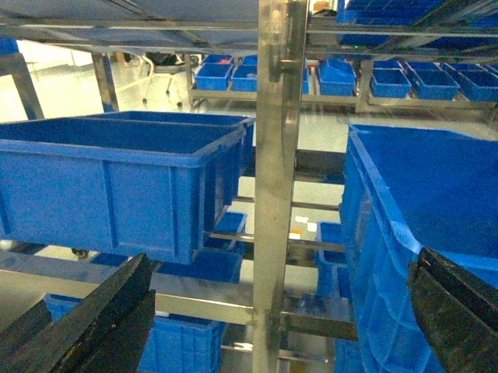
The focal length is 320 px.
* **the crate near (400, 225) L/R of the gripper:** right
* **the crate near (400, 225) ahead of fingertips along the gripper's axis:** 5.7 in
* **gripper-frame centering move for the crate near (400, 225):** 4.6 in right, 3.6 in down
